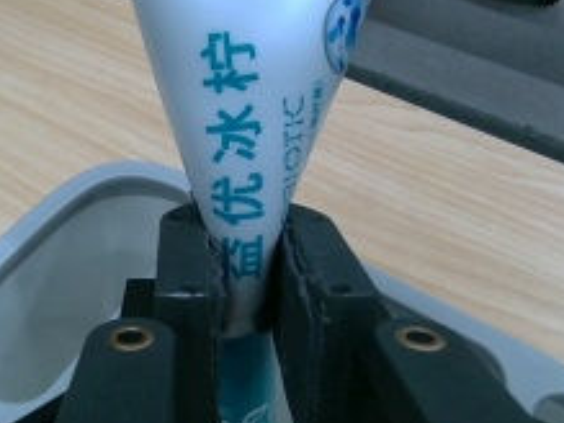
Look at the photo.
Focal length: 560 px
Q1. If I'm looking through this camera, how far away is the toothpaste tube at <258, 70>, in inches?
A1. Around 3.0 inches.

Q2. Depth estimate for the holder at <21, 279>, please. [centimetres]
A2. It's 13.3 centimetres away.

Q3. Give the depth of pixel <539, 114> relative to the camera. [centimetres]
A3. Pixel <539, 114> sits about 135.9 centimetres away.

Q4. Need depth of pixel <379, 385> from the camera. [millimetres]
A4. Pixel <379, 385> sits about 70 millimetres away.

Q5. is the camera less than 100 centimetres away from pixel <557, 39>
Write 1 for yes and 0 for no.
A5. 0

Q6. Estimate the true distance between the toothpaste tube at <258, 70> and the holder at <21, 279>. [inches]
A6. 3.6 inches

